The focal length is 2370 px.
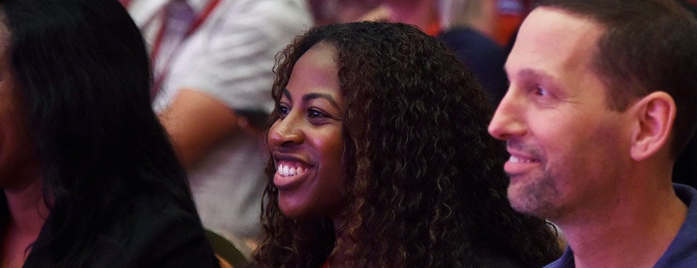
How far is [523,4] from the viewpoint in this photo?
941 centimetres

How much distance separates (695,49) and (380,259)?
112 centimetres

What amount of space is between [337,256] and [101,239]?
62cm

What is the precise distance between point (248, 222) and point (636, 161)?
12.6ft

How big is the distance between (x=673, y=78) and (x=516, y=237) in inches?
48.7

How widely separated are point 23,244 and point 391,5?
2888 mm

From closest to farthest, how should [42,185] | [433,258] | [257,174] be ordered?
[433,258], [42,185], [257,174]

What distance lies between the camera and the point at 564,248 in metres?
5.10

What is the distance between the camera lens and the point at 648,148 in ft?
11.7

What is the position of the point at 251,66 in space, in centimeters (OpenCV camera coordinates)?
(-31, -22, 762)

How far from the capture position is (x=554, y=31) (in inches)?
144

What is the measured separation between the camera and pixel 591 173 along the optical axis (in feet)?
11.8

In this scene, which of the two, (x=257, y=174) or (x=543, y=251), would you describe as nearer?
(x=543, y=251)

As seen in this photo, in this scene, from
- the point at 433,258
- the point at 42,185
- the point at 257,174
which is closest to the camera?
the point at 433,258

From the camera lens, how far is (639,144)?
357cm

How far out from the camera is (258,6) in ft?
25.5

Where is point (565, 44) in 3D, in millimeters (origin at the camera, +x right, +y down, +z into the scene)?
(332, -137, 3614)

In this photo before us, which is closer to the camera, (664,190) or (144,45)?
(664,190)

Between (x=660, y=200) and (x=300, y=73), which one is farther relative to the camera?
(x=300, y=73)

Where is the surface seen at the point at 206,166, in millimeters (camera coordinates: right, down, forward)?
(-443, 103, 7401)

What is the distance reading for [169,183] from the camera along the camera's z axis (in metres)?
5.41

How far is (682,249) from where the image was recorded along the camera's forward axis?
3.55m

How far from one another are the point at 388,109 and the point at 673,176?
73.6 inches
